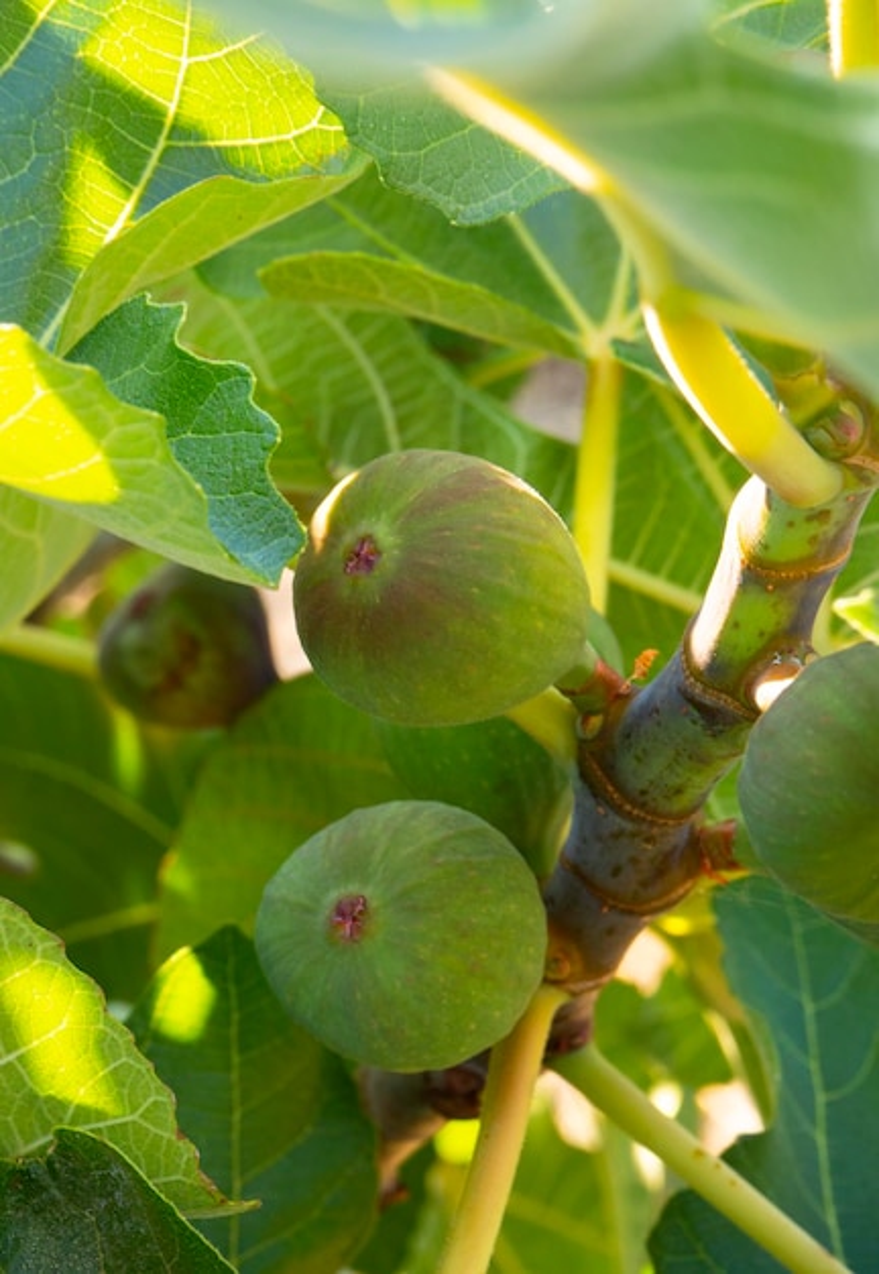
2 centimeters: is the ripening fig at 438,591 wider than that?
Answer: Yes.
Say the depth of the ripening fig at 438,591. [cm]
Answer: 38.0 centimeters.
